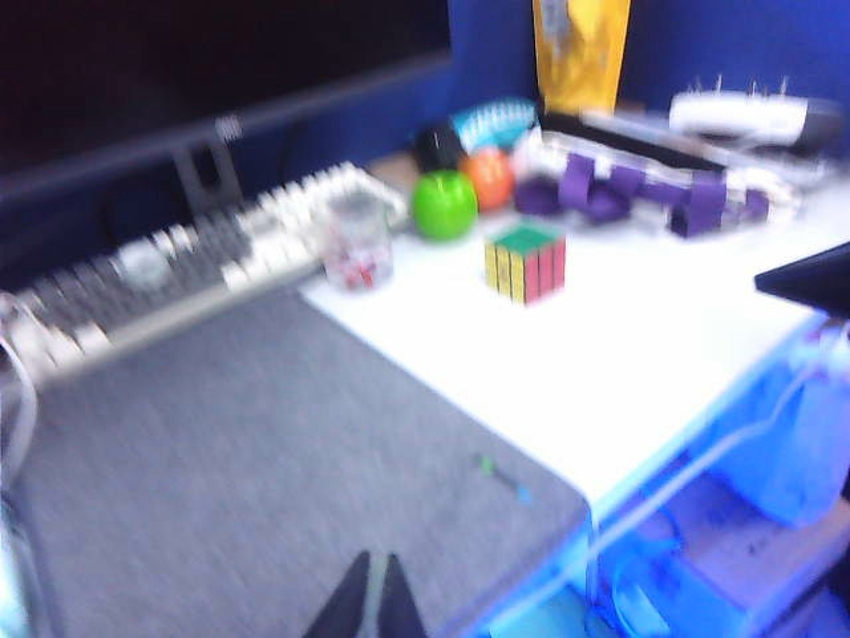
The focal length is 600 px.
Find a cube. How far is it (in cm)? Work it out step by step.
Position in the image: (526, 258)
Endpoints: (485, 264), (565, 264)
Apparent span = 565 - 485 = 80 px
Physical span: about 7.8 cm
Depth = focal length * physical span / apparent span = 600 * 7.8 / 80 = 58.5 cm
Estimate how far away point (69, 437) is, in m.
0.46
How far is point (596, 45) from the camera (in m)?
0.83
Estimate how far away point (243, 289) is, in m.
0.62
